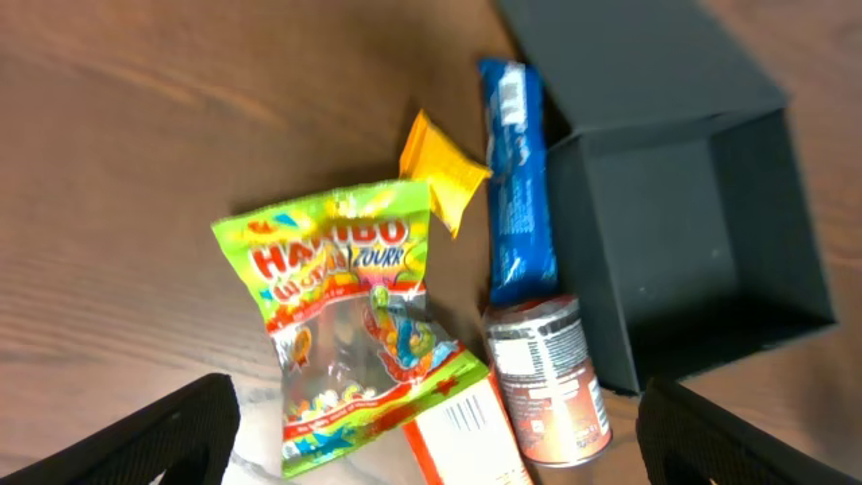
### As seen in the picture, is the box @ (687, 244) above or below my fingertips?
The box @ (687, 244) appears above the fingertips in the picture.

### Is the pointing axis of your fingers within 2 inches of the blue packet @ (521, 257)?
Nope

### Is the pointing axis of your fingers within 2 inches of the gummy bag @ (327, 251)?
Nope

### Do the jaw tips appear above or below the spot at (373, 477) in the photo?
The jaw tips appear above the spot at (373, 477) in the photo.

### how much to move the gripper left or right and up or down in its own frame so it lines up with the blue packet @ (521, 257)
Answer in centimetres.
It's 6.4 centimetres to the right and 7.8 centimetres down in the gripper's frame.

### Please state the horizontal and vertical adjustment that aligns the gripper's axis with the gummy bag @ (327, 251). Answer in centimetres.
The in-plane displacement from the gripper axis to the gummy bag @ (327, 251) amounts to 6.9 centimetres to the left and 5.8 centimetres down.

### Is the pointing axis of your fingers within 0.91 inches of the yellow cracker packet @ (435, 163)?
Yep

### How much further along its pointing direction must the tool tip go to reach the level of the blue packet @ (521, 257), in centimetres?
Roughly 21.1 centimetres.

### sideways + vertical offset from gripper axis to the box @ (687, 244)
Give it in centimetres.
Aligning the claw with the box @ (687, 244) in the gripper's frame takes 23.2 centimetres to the right and 10.4 centimetres down.

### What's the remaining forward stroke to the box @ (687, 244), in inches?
Approximately 11.3 inches.

